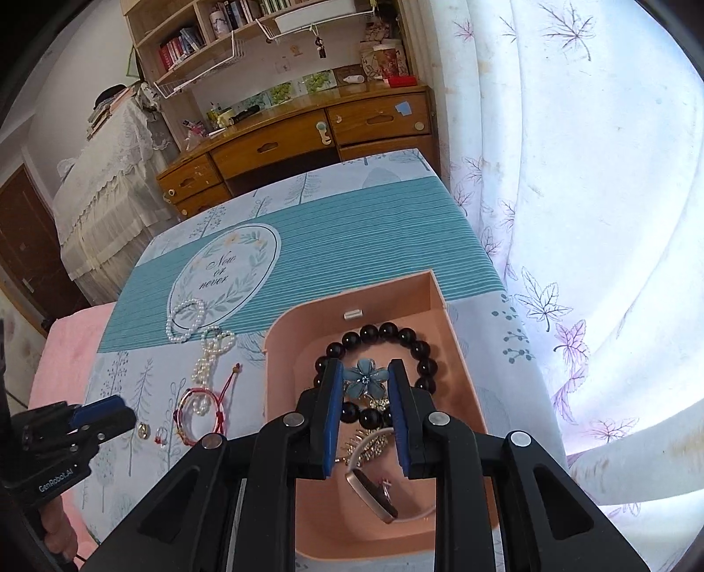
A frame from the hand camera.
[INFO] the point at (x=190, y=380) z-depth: 9 inches
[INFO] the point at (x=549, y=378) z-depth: 16 inches
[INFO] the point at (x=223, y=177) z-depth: 36 inches
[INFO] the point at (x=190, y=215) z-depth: 41 inches
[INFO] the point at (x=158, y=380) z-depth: 10 inches
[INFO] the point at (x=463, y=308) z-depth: 9 inches
